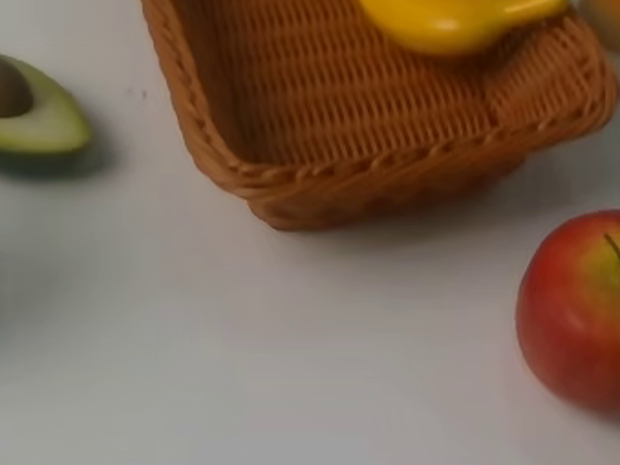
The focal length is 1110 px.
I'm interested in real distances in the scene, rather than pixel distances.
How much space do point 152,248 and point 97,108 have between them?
0.093m

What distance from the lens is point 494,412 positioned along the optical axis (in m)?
0.474

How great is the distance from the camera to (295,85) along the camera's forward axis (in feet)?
1.830

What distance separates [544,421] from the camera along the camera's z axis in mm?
474

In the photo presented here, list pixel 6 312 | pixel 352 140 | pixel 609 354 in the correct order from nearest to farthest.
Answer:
pixel 609 354, pixel 6 312, pixel 352 140

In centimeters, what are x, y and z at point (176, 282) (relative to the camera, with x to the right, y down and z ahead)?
(-6.0, 2.3, 50.1)

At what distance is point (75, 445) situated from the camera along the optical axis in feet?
1.475

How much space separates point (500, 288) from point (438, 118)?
9.4cm

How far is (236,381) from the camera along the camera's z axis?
473 millimetres

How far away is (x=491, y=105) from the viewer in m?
0.558

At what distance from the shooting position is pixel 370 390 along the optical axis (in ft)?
1.559

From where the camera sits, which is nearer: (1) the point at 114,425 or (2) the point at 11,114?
(1) the point at 114,425

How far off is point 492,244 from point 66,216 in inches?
7.91

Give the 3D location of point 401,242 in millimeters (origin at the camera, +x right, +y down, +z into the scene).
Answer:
(43, 5, 524)

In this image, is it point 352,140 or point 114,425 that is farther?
point 352,140

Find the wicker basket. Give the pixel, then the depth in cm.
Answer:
(395, 183), 46.6 cm

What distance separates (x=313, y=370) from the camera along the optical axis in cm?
47.9

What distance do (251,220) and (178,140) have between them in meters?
0.063
